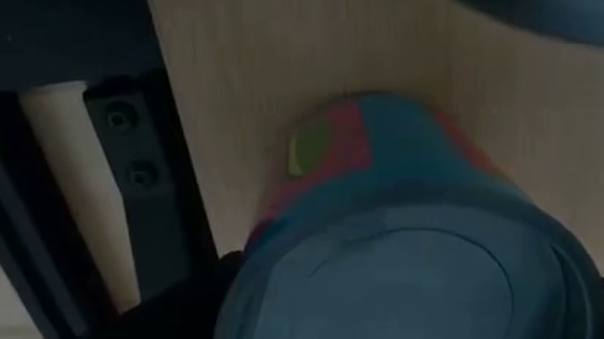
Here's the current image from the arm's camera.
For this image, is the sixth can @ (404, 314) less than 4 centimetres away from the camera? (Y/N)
N.
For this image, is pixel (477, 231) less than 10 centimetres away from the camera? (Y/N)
Y.
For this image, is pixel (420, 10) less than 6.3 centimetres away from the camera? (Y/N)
N.
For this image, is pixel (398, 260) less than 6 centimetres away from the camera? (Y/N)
N.
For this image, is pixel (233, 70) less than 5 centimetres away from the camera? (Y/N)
N.
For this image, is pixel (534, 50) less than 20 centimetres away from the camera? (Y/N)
Y.
